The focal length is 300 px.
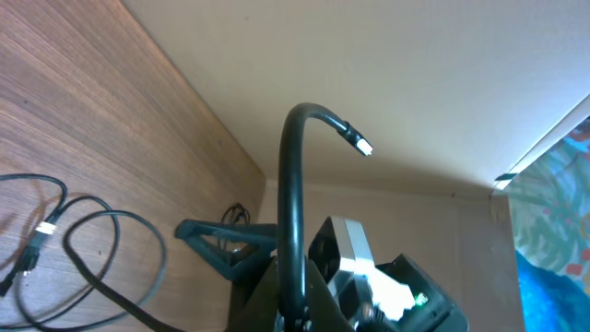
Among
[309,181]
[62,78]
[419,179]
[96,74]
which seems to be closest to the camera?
[62,78]

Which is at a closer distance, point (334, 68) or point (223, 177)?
point (334, 68)

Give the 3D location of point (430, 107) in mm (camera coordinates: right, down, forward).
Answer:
(266, -117, 585)

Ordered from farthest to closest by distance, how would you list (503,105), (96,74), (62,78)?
(503,105)
(96,74)
(62,78)

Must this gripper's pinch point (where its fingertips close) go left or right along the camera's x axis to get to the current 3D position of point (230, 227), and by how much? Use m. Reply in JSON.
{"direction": "left", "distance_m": 0.048}

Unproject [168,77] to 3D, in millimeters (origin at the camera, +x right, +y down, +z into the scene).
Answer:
(-251, -175, 586)

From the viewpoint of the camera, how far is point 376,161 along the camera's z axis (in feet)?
2.74

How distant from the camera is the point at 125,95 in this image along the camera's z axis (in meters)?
0.50

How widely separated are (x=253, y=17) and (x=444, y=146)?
20.29 inches

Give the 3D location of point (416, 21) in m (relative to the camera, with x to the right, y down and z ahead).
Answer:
(0.170, -0.205, 0.418)

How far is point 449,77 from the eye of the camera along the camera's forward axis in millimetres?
504

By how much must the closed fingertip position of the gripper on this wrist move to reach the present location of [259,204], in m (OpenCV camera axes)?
(-0.127, 0.099, 0.963)

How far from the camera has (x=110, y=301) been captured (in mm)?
495

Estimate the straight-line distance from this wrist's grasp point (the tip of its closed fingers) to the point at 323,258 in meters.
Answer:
0.11

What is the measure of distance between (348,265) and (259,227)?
0.09 metres

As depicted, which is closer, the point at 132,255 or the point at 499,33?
the point at 499,33

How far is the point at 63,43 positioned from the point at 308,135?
514 millimetres

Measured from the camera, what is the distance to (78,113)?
16.68 inches

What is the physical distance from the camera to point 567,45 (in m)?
0.41

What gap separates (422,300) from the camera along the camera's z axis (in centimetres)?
23.0

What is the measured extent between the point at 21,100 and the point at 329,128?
551 millimetres

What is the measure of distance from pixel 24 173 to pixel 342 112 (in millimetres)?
536

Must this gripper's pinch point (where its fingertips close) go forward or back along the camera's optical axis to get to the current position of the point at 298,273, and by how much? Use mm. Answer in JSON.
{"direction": "back", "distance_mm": 24}

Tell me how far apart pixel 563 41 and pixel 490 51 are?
0.281 ft

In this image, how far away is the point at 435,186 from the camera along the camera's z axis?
3.003ft

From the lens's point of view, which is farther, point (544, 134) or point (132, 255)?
point (544, 134)

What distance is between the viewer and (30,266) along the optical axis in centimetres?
37.7
